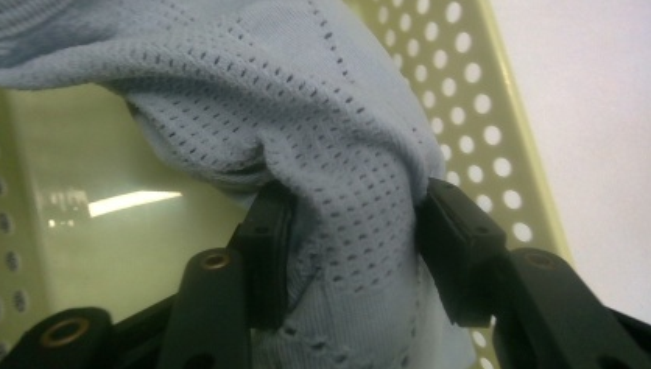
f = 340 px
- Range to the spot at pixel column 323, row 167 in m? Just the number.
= 0.091
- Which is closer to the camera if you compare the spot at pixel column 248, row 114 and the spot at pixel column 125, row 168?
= spot at pixel column 248, row 114
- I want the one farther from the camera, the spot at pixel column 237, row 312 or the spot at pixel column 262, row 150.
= spot at pixel column 262, row 150
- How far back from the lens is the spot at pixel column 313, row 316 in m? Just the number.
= 0.085
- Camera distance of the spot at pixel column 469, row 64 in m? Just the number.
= 0.154
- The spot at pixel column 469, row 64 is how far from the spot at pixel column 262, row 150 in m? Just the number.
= 0.111
